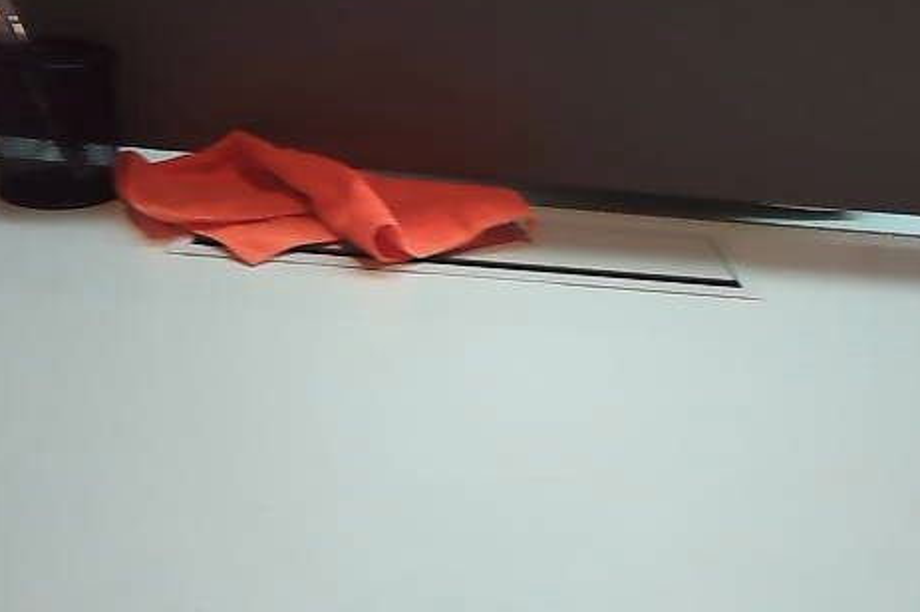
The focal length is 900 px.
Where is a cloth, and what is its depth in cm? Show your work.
Position in the image: (265, 197)
Opposite edges: (118, 169), (465, 245)
Size in the image = √((465 − 118)² + (245 − 169)²) = 355 px
Physical size ≈ 25.8 cm
Distance from the camera = focal length × physical size / size in the image = 900 × 25.8 / 355 = 65.4 cm
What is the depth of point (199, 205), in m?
0.63
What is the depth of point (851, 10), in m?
0.67
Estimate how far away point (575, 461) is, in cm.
42.3
